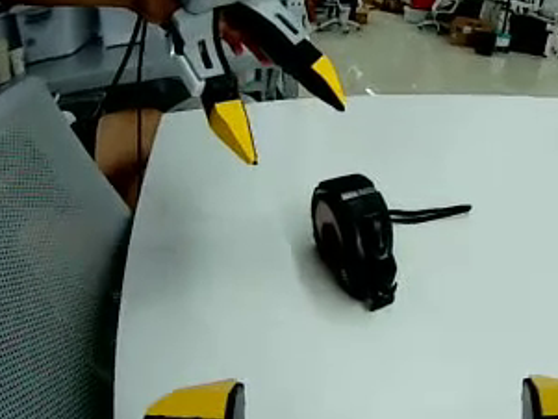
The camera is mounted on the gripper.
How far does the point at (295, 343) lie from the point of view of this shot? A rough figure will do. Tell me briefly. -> Looking through the camera, the point at (295, 343) is about 29cm away.
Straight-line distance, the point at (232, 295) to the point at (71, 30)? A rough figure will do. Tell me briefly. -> The estimated distance from the point at (71, 30) to the point at (232, 295) is 132cm.
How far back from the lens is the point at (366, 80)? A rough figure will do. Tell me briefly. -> Looking through the camera, the point at (366, 80) is about 295cm away.
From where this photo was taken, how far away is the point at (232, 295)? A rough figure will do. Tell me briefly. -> In this image, the depth of the point at (232, 295) is roughly 33cm.
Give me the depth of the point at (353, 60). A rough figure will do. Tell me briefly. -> In this image, the depth of the point at (353, 60) is roughly 342cm.
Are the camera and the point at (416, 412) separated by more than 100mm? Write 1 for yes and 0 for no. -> 1
